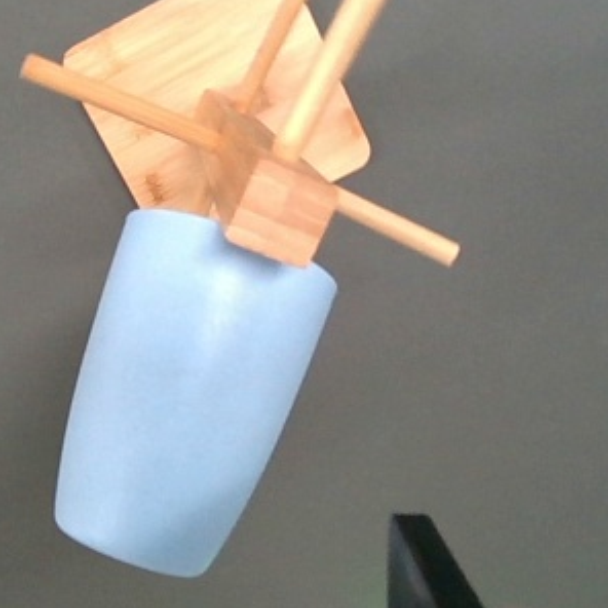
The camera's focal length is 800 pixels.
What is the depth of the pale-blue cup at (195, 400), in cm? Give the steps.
True size ≈ 6.9 cm
Endpoints: (84, 360), (281, 431)
Apparent size = sqrt((281 - 84)^2 + (431 - 360)^2) = 209 px
Distance = focal length * true size / apparent size = 800 * 6.9 / 209 = 26.4 cm
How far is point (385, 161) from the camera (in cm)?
56.2
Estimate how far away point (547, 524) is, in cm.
63.9
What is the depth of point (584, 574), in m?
0.652
